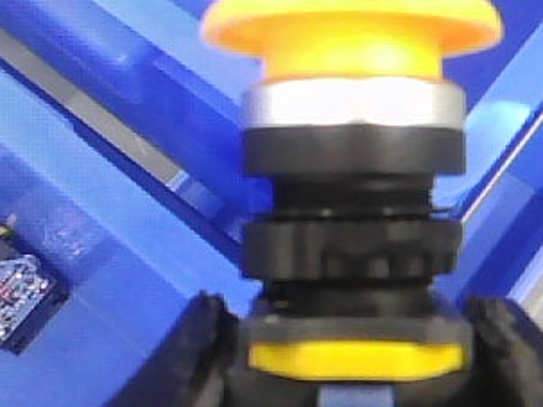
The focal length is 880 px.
Query: I need to know which is nearer the camera, the spot at pixel (198,185) or the spot at pixel (251,115). Answer in a sentence.
Result: Depth-wise, of the spot at pixel (198,185) and the spot at pixel (251,115), the nearer is the spot at pixel (251,115).
Query: Range to the spot at pixel (395,95)? Answer in a sentence.
Result: The camera's distance to the spot at pixel (395,95) comes out to 4.1 inches.
Query: Give the depth of the spot at pixel (316,248) relative to the camera. Answer in a sentence.
Result: By my estimate, the spot at pixel (316,248) is 4.2 inches from the camera.
Query: Quick sanity check: the spot at pixel (307,169) more than 8 inches out from the camera?
Result: No
Query: From this vantage point, how far off is the spot at pixel (34,190)? Answer in a sentence.
Result: The range from the camera to the spot at pixel (34,190) is 10.9 inches.
Query: distance camera the spot at pixel (212,388)
Answer in a sentence.
Result: From where the picture was taken, the spot at pixel (212,388) is about 4.2 inches away.
